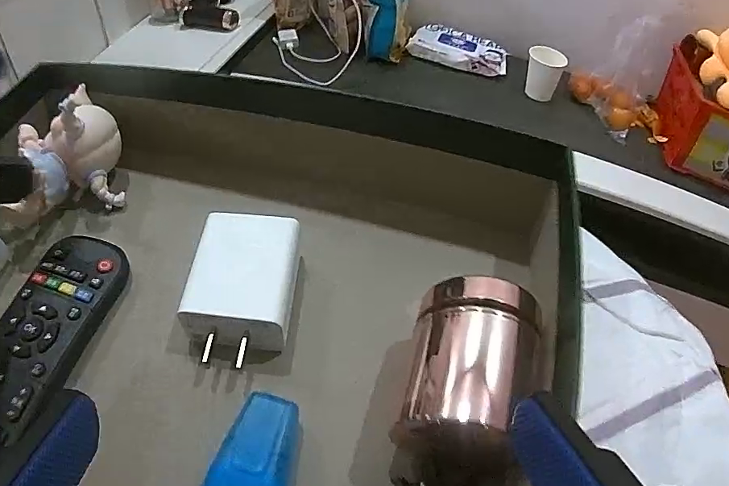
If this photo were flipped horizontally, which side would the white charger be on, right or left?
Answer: Right.
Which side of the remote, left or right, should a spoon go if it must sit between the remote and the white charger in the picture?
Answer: Right.
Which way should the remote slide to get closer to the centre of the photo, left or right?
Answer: Right.
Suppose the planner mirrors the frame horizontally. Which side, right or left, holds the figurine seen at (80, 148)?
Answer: Right.
